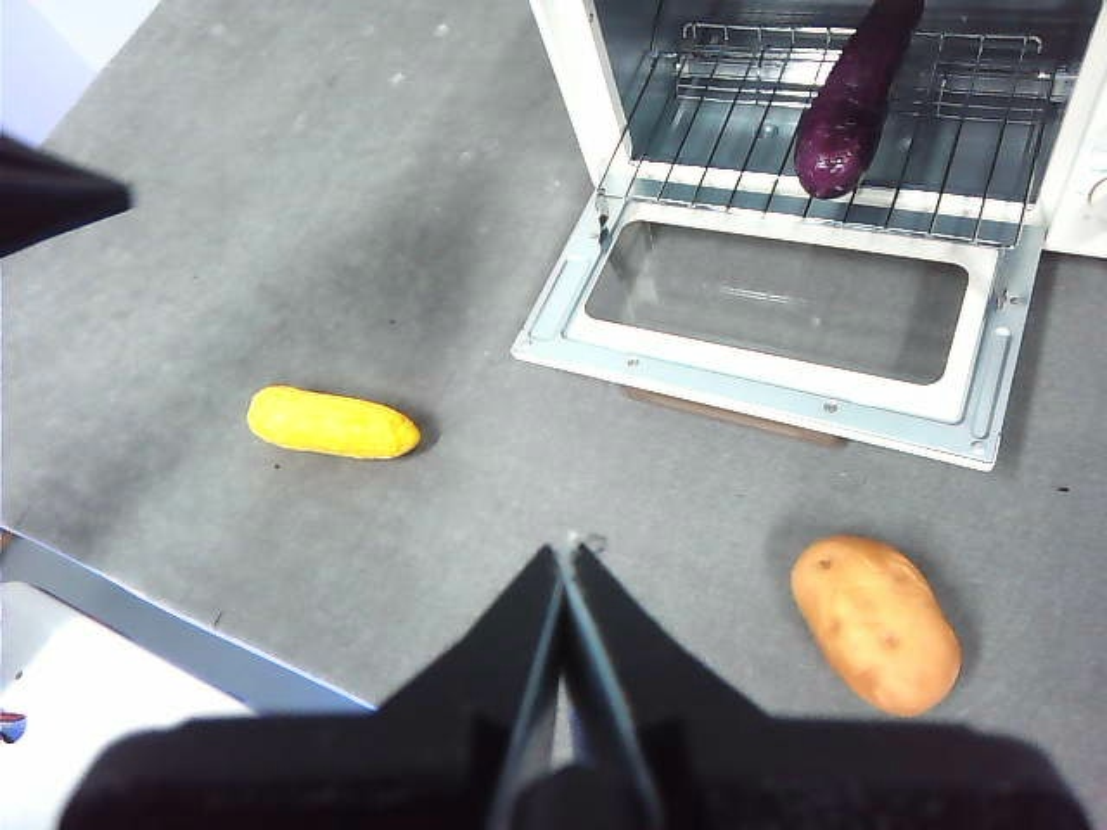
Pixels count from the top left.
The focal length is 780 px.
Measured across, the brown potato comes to 2.4 inches.
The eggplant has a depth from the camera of 17.2 inches.
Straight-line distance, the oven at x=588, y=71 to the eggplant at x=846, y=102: 6.0 inches.
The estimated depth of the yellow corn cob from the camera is 20.7 inches.
